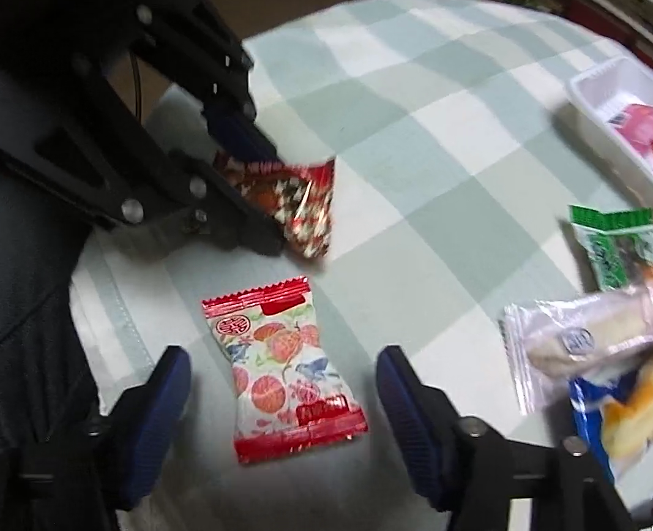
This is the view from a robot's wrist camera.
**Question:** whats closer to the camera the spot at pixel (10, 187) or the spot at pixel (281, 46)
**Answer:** spot at pixel (10, 187)

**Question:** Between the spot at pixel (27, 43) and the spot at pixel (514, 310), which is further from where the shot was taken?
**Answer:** spot at pixel (514, 310)

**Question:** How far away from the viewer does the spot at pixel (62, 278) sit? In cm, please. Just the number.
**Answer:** 15.1

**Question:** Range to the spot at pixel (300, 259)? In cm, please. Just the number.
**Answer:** 16.2

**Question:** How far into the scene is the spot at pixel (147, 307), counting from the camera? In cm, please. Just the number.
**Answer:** 15.1

